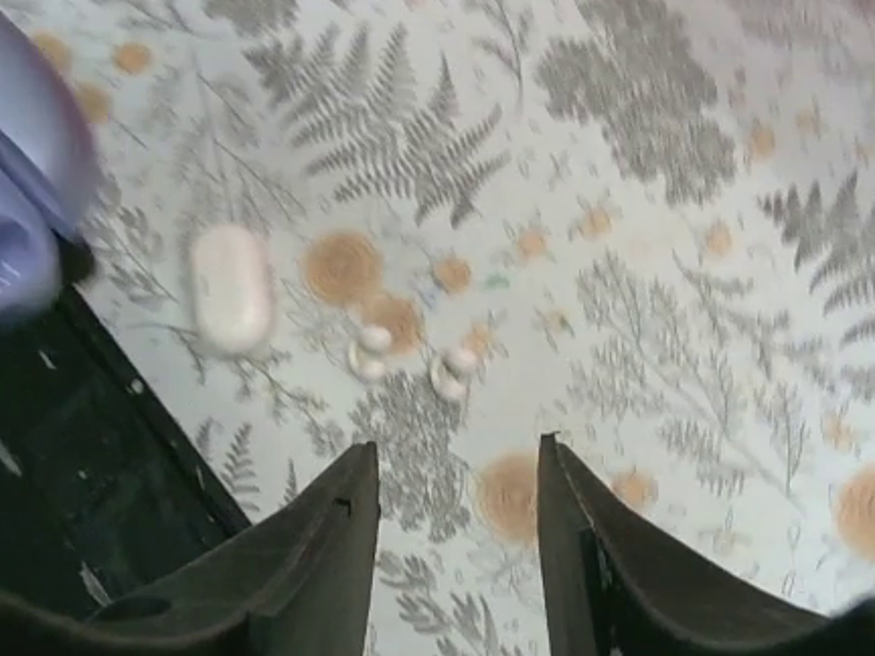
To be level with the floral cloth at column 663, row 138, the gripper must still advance 27.3cm.
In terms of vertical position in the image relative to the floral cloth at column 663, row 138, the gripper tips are further down.
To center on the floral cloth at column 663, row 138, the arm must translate right.
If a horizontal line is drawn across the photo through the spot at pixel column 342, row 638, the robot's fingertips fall above it.
